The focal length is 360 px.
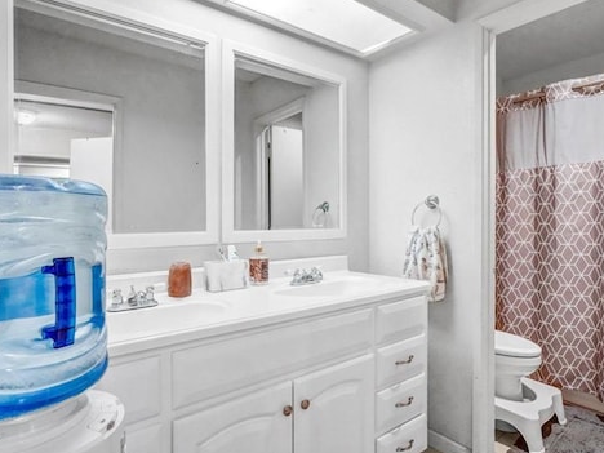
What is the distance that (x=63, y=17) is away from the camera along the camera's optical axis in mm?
1262

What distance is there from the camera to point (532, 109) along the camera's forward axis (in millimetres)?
2461

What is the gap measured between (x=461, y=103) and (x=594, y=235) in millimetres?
1282

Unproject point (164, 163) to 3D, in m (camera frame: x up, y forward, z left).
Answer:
(0.26, 1.50, 0.57)

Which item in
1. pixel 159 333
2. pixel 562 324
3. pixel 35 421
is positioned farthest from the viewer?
pixel 562 324

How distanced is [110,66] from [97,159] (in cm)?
36

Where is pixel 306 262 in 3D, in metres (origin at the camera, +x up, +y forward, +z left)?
(-0.19, 1.89, -0.02)

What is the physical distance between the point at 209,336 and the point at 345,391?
620 mm

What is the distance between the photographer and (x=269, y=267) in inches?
67.9

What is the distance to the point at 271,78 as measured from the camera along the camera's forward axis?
70.5 inches

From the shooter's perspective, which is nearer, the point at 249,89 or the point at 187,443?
the point at 187,443

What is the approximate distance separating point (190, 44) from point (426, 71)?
3.88ft

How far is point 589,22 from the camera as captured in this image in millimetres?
2165

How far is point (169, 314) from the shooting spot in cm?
131

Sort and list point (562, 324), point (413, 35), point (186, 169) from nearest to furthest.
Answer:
point (186, 169)
point (413, 35)
point (562, 324)

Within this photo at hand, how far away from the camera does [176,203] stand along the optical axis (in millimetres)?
1509

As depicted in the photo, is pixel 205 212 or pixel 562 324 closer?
pixel 205 212

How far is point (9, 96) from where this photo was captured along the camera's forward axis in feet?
3.79

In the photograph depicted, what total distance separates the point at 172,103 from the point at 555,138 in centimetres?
236

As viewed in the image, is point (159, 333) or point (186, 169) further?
point (186, 169)

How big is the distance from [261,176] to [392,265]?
35.7 inches

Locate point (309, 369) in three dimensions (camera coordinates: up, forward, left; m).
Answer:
(-0.49, 1.25, -0.02)

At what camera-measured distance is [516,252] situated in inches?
99.0
